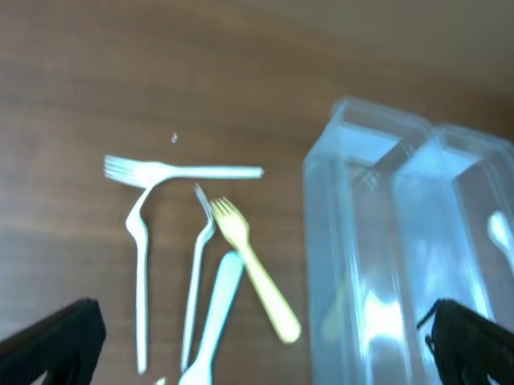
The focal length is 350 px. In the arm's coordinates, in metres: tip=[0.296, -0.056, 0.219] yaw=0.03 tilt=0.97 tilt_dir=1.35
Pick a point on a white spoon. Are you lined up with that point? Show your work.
White spoon: at (202, 369)
Where the gripper would land if lowered straight down: (174, 352)
Gap right in the picture ≈ 0.026 m
Gap up in the picture ≈ -0.013 m
Picture right, in the arm's axes = (cos(yaw), sin(yaw)) = (cos(0.03), sin(0.03)) = (1.000, 0.030)
Picture up, in the arm's axes = (-sin(yaw), cos(yaw)) = (-0.030, 1.000)
Move = gap right × picture right + gap up × picture up = 0.026 × (1.000, 0.030) + (-0.013) × (-0.030, 1.000) = (0.026, -0.012) m
Goal = tip + move = (0.296, -0.056) + (0.026, -0.012) = (0.322, -0.068) m
Distance to move = √(0.026² + (-0.012)²) = 0.029 m
Lined up (within 0.02 m)? 0.029 ≥ 0.02, so no
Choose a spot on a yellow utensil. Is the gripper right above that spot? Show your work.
Yellow utensil: at (233, 226)
Where the gripper would land if lowered straight down: (174, 352)
Gap right in the picture ≈ 0.046 m
Gap up in the picture ≈ 0.121 m
Picture right, in the arm's axes = (cos(yaw), sin(yaw)) = (cos(0.03), sin(0.03)) = (1.000, 0.030)
Picture up, in the arm's axes = (-sin(yaw), cos(yaw)) = (-0.030, 1.000)
Move = gap right × picture right + gap up × picture up = 0.046 × (1.000, 0.030) + 0.121 × (-0.030, 1.000) = (0.042, 0.122) m
Goal = tip + move = (0.296, -0.056) + (0.042, 0.122) = (0.338, 0.066) m
Distance to move = √(0.042² + 0.122²) = 0.129 m
Lined up (within 0.02 m)? 0.129 ≥ 0.02, so no
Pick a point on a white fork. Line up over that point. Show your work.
White fork: at (141, 174)
Where the gripper would land if lowered straight down: (174, 352)
Gap right in the picture ≈ -0.052 m
Gap up in the picture ≈ 0.164 m
Picture right, in the arm's axes = (cos(yaw), sin(yaw)) = (cos(0.03), sin(0.03)) = (1.000, 0.030)
Picture up, in the arm's axes = (-sin(yaw), cos(yaw)) = (-0.030, 1.000)
Move = gap right × picture right + gap up × picture up = -0.052 × (1.000, 0.030) + 0.164 × (-0.030, 1.000) = (-0.057, 0.162) m
Goal = tip + move = (0.296, -0.056) + (-0.057, 0.162) = (0.239, 0.106) m
Distance to move = √((-0.057)² + 0.162²) = 0.172 m
Lined up already (within 0.02 m)? 0.172 ≥ 0.02, so no
